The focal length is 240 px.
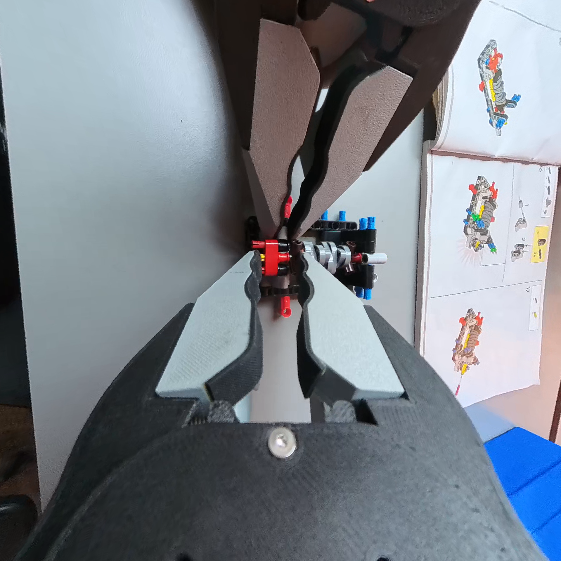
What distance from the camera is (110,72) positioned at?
0.430 ft

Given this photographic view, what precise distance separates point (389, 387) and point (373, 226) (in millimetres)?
115

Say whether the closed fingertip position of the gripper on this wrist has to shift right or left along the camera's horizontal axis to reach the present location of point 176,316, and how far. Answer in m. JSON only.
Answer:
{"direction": "left", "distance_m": 0.039}

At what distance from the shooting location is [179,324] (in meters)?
0.085

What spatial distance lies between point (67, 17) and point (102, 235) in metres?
0.111

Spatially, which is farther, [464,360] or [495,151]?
[464,360]

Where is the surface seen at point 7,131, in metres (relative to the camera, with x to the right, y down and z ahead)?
(-0.140, -0.077, 0.121)

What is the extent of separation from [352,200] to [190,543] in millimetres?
200

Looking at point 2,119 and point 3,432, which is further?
point 3,432

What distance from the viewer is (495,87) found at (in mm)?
213

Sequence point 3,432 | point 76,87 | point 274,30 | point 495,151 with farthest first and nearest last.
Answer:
point 3,432
point 495,151
point 76,87
point 274,30

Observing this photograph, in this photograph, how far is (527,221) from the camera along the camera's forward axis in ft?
0.838

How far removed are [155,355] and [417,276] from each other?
0.228 meters

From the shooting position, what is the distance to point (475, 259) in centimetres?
23.8

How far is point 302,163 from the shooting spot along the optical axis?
0.499 feet

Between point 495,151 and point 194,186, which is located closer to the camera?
point 194,186

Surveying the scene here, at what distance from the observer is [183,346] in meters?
0.076

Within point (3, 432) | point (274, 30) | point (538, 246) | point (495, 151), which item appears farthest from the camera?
point (3, 432)

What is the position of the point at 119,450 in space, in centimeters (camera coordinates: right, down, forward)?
(-3.5, 3.7, 5.2)

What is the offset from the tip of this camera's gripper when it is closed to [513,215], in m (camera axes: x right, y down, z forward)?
(0.245, -0.054, 0.094)

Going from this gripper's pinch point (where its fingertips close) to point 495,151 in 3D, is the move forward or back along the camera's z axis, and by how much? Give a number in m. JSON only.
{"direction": "forward", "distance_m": 0.067}

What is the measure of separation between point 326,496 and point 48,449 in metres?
0.194

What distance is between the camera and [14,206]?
126 mm

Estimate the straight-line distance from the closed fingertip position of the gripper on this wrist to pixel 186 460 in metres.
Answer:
0.118

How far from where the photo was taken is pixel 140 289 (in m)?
0.150

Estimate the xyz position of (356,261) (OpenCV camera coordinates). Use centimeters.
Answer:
(5.3, -1.3, 16.4)

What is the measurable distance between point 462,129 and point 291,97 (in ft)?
0.634
